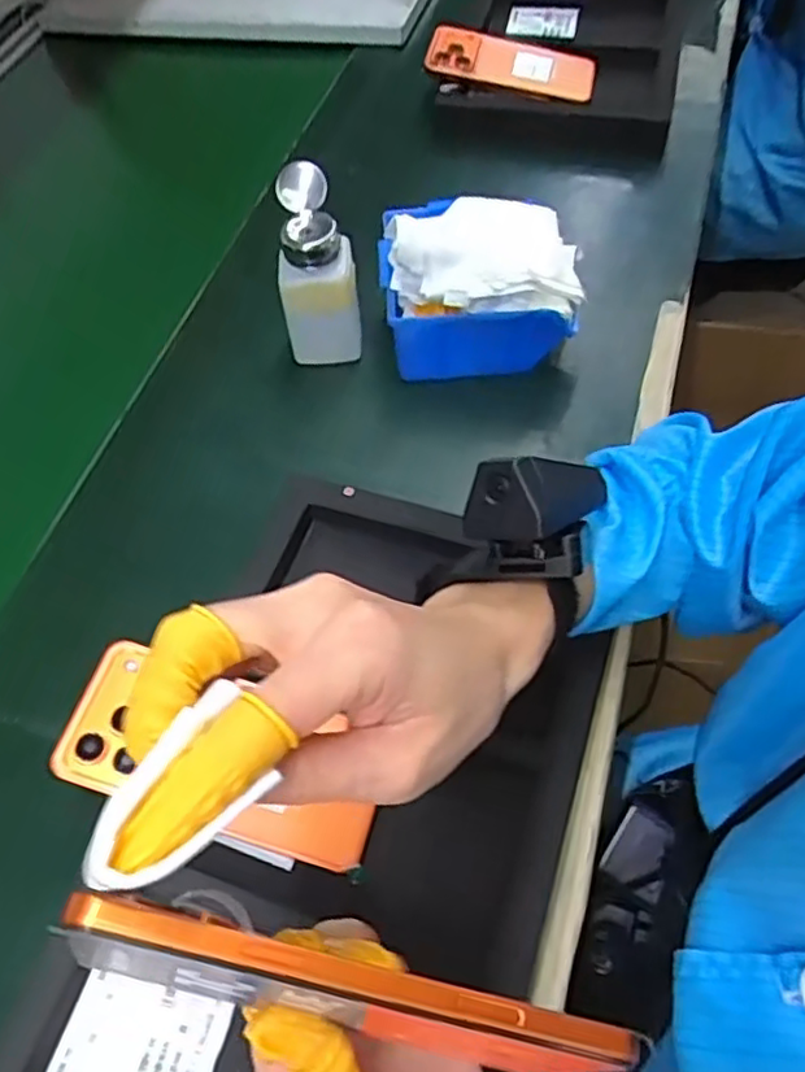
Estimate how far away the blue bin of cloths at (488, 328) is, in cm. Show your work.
Edges: (385, 307), (577, 307)
Real size ≈ 14.3 cm
Size in the image = 577 - 385 = 192 px
Focal length ≈ 770 px
Depth = focal length * real size / size in the image = 770 * 14.3 / 192 = 57.3 cm
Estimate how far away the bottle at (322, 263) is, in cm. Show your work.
Edges: (305, 160), (325, 365)
Real size ≈ 15.0 cm
Size in the image = sqrt((325 - 305)^2 + (365 - 160)^2) = 206 px
Depth = focal length * real size / size in the image = 770 * 15.0 / 206 = 56.1 cm
